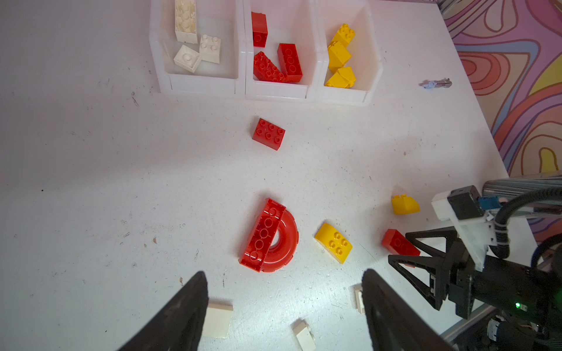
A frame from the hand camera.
Looking at the picture, would you say the yellow brick at (328, 237) is left or right of the small white brick at (209, 46)?
A: right B: left
Answer: A
Relative to the photo, should the yellow brick at (328, 237) be pushed down or up so it arrives at the small white brick at (209, 46)?
A: down B: up
Answer: B
i'm wondering: would 10 cm forward take the fingertips past the yellow brick at (328, 237)?
A: Yes B: No
Answer: B
